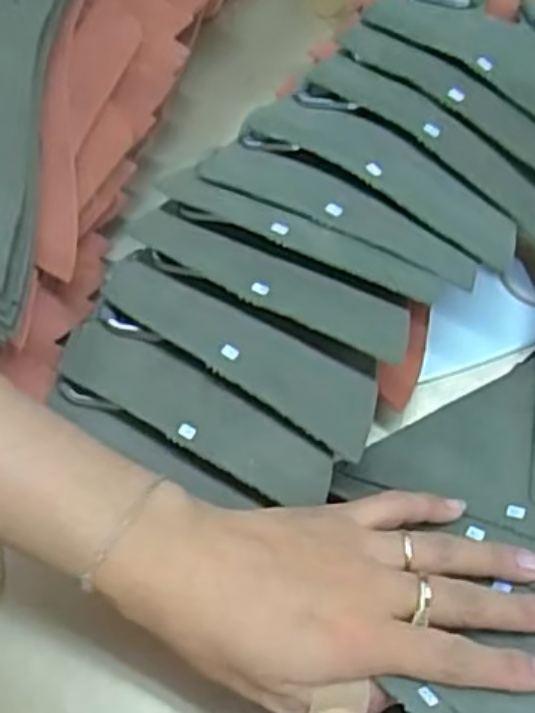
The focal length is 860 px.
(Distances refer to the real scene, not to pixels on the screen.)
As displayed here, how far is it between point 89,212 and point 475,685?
30.1cm

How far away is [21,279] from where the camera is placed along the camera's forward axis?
1.331ft

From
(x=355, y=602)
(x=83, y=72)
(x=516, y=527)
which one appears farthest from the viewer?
(x=83, y=72)

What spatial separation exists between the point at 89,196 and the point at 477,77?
0.675 ft

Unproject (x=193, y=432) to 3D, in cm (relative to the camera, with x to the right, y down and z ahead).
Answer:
(-3.4, 3.6, 40.2)

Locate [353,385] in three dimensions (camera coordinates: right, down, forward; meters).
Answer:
(0.040, 0.014, 0.393)

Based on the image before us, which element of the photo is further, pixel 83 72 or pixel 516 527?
pixel 83 72

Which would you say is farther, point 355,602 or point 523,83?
point 523,83

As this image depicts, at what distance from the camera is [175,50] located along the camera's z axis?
485 millimetres

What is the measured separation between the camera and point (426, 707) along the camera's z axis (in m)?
0.304

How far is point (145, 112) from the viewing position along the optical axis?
0.477m

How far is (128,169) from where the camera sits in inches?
18.89

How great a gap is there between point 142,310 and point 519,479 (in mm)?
196

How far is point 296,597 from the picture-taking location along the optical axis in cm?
30.9

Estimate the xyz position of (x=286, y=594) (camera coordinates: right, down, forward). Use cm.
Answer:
(0.7, 8.8, 31.0)

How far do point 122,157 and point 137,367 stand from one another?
11.9 centimetres

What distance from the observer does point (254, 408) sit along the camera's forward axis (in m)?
0.397

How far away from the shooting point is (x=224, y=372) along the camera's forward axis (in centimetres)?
40.1

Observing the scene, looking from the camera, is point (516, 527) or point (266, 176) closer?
point (516, 527)

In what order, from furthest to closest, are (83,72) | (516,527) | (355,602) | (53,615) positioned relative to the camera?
1. (83,72)
2. (53,615)
3. (516,527)
4. (355,602)

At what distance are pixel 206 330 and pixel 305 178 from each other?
91 mm

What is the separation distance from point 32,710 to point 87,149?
0.914 ft

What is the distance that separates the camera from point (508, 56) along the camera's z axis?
441 mm
